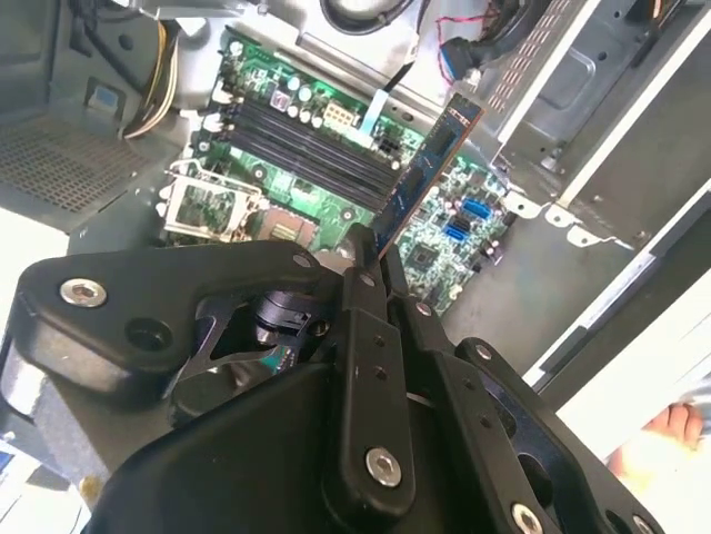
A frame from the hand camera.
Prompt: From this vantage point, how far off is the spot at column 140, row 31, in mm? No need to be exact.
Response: 294mm

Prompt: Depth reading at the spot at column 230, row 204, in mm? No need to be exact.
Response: 346mm

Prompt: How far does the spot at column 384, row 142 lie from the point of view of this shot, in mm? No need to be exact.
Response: 308mm

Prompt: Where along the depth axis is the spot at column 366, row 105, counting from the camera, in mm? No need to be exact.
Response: 307mm

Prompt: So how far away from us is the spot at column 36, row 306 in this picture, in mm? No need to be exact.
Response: 64mm

